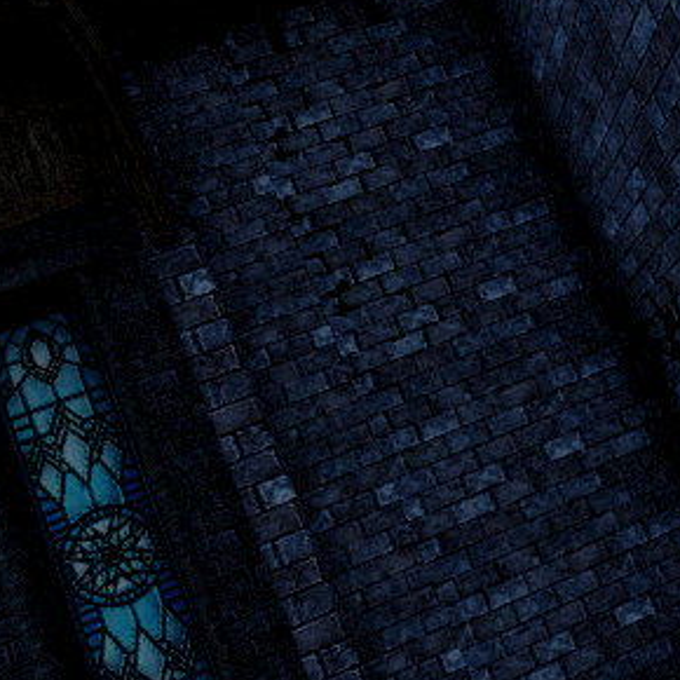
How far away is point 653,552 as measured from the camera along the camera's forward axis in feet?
19.7

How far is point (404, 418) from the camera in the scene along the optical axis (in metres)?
6.55

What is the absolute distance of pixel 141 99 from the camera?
7.50 meters

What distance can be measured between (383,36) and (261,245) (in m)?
2.35

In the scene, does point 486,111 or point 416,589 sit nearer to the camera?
point 416,589

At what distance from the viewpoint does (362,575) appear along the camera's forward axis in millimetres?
6252

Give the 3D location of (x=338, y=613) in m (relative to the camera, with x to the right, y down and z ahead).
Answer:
(0.01, 2.27, 6.14)

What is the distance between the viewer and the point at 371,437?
654cm

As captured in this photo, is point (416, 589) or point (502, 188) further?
point (502, 188)

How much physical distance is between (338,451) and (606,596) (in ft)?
8.64

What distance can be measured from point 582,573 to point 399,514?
1664mm

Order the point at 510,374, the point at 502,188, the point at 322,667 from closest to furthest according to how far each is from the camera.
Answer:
the point at 322,667 → the point at 510,374 → the point at 502,188

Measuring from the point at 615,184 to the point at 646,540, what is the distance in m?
3.04

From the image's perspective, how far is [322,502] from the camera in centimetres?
645

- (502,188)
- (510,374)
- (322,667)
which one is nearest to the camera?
(322,667)

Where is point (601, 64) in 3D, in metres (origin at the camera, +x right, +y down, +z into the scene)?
(1.90, -1.98, 5.37)

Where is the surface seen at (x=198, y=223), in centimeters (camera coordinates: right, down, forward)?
(-117, -98, 719)

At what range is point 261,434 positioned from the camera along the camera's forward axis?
6582mm

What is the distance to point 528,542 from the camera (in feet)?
20.2

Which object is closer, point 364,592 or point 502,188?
point 364,592

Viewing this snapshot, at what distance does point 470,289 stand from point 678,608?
3.38 meters

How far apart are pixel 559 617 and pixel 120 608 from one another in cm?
380

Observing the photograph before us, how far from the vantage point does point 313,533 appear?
639cm
